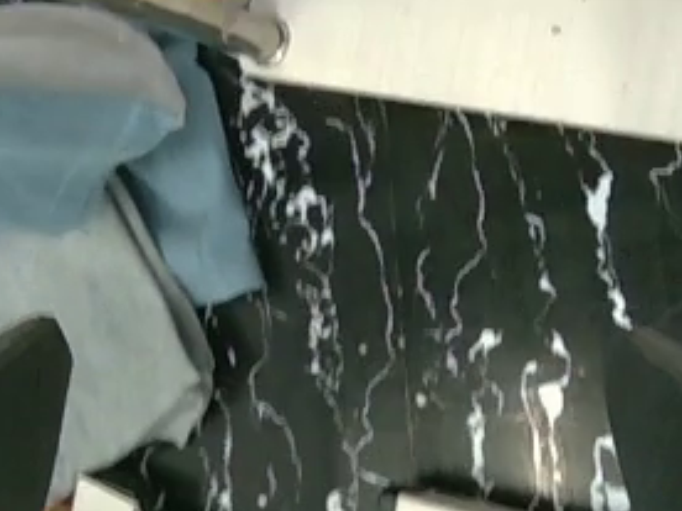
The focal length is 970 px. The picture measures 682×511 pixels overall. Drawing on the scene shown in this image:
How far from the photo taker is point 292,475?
0.618 m

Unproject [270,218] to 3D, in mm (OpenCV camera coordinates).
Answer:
(-46, -25, 634)

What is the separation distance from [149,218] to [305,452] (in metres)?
0.192

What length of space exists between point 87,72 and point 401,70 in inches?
6.44

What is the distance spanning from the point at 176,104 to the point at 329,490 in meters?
0.255

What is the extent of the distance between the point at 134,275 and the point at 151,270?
0.013 metres

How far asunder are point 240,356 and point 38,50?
0.775 feet

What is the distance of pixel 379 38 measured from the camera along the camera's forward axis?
1.694 feet

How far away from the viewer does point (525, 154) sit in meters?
0.540

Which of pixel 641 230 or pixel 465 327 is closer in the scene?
pixel 641 230

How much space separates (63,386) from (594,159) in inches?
16.30

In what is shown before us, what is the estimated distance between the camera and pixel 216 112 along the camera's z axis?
0.650 metres

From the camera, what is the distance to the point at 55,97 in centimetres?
47.4

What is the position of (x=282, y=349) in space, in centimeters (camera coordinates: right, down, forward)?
(-3.7, 6.0, 62.6)

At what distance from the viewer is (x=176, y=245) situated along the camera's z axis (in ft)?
2.132

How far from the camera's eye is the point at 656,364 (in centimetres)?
12.5

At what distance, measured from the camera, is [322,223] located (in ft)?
2.007

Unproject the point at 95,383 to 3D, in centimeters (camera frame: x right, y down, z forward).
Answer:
(-16.9, 8.8, 66.8)

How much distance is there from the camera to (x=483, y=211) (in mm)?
553
